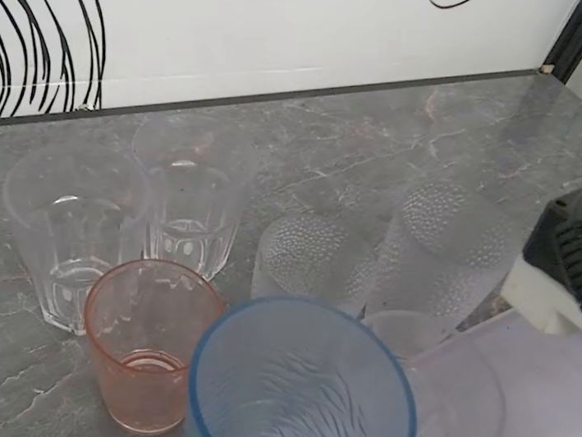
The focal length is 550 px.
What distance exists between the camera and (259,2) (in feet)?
1.955

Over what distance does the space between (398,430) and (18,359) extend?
0.248 metres

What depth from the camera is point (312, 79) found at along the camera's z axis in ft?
2.233

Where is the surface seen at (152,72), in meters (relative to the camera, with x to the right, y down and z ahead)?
(-0.145, -0.135, 0.581)

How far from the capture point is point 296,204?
502 millimetres

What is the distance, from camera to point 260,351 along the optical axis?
22.6 centimetres

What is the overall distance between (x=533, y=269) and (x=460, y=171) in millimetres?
372

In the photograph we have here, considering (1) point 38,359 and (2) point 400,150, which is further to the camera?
(2) point 400,150

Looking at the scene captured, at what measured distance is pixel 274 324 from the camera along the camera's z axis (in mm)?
221

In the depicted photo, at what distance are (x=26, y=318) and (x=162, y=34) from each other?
1.041 feet

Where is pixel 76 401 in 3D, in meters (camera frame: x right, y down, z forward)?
(-0.133, 0.106, 0.315)

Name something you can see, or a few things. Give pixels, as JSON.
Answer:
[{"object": "pink glass", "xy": [150, 347]}]

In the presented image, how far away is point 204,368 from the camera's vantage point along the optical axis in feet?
0.641

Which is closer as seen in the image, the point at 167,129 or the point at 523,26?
the point at 167,129

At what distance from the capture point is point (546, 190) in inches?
23.96

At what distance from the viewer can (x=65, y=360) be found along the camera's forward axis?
333mm

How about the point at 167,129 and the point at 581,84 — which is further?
the point at 581,84

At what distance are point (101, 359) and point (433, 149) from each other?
444 mm
